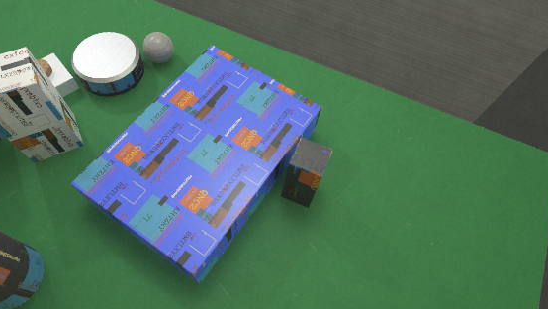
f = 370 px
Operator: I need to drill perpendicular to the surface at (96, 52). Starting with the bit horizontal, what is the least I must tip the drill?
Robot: 90°
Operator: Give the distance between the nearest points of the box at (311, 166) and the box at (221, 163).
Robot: 0.008 metres
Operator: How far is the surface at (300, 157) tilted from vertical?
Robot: 90°
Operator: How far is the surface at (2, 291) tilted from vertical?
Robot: 0°
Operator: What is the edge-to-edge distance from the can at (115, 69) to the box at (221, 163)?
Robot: 0.066 metres
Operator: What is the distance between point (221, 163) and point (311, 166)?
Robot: 0.096 metres
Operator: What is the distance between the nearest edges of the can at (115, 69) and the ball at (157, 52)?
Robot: 0.005 metres
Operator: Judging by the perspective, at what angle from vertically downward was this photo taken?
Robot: 29°
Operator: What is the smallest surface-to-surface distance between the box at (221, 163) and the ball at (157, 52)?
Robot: 0.054 metres
